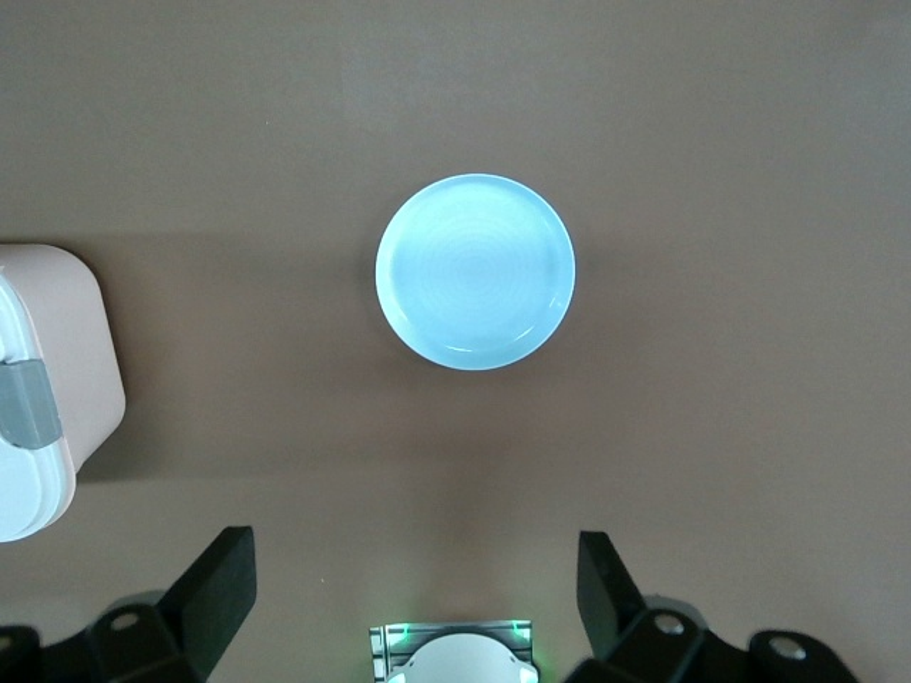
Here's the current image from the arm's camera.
Operator: The blue plate near 476,263 width, in centimetres? Digits only.
Robot: 18.3
Operator: depth from camera for the blue plate near 476,263
Answer in centimetres. Digits only.
Robot: 52.0
